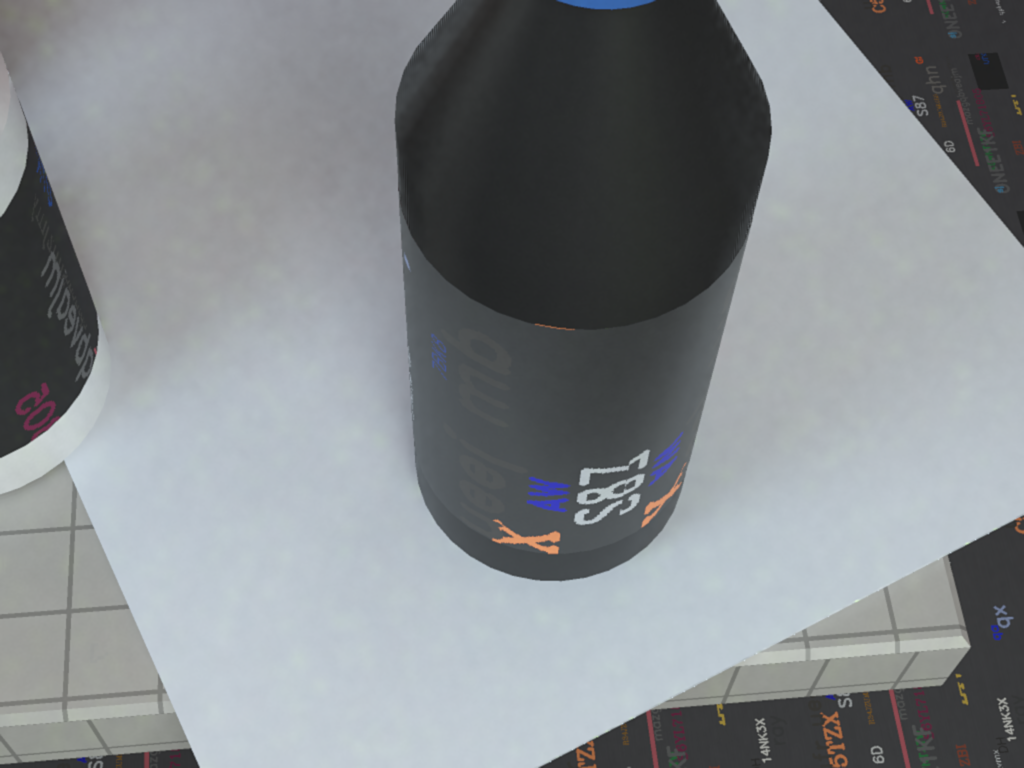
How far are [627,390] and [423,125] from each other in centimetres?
6.2

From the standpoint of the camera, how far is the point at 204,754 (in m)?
0.331

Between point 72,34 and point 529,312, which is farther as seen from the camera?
point 72,34

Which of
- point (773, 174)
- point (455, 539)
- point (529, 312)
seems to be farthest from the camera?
point (773, 174)

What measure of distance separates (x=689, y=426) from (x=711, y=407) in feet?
0.193

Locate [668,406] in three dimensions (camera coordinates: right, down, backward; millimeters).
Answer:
(29, 4, -297)

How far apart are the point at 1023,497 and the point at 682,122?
0.556 ft

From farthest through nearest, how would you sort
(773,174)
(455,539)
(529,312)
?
(773,174)
(455,539)
(529,312)

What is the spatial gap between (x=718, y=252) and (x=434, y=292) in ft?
0.162

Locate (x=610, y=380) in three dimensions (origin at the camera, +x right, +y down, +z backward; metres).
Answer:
(0.017, -0.001, -0.278)

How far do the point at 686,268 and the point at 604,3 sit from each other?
51 millimetres

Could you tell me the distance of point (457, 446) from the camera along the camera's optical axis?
315 mm

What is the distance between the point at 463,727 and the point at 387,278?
0.114 metres

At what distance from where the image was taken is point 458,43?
0.244 m

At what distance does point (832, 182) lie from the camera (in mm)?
410

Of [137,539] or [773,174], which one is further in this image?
[773,174]

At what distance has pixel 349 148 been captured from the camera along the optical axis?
0.412 m

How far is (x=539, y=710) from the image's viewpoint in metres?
0.338

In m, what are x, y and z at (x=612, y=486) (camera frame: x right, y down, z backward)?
(0.020, 0.020, -0.316)

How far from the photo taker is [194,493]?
36.1cm

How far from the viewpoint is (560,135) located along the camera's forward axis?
0.774ft

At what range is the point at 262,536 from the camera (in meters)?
0.356

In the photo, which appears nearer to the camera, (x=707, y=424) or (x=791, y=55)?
(x=707, y=424)
